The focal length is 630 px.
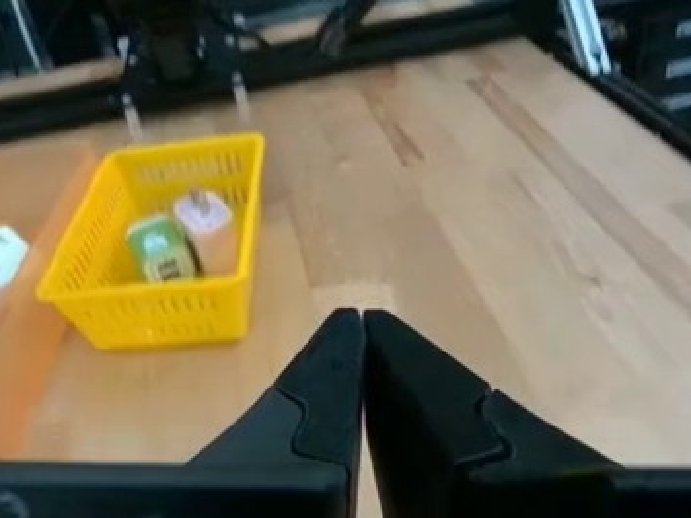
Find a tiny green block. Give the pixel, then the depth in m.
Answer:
(152, 250), 0.374 m

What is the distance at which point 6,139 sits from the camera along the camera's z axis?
59.6 centimetres

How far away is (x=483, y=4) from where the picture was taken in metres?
0.667

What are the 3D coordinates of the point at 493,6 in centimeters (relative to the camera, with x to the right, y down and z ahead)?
(15.5, -26.6, 66.3)

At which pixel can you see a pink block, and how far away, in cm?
[205, 222], 37.3 cm

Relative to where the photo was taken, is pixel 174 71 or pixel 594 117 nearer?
pixel 594 117

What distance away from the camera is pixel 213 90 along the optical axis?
0.597 metres

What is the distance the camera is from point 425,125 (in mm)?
527

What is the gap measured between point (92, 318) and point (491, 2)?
1.762 ft

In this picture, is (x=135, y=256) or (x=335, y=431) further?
(x=135, y=256)

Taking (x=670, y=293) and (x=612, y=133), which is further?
(x=612, y=133)

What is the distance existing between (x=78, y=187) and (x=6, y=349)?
0.419 ft

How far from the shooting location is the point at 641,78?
27.19 inches

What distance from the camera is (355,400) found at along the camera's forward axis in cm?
7.4

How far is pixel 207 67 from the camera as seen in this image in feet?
1.995

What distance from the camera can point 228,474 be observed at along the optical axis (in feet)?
0.119

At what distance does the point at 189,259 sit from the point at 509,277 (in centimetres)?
19.1

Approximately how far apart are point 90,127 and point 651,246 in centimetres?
49.2

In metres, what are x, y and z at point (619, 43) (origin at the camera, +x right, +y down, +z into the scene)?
(0.286, -0.226, 0.669)
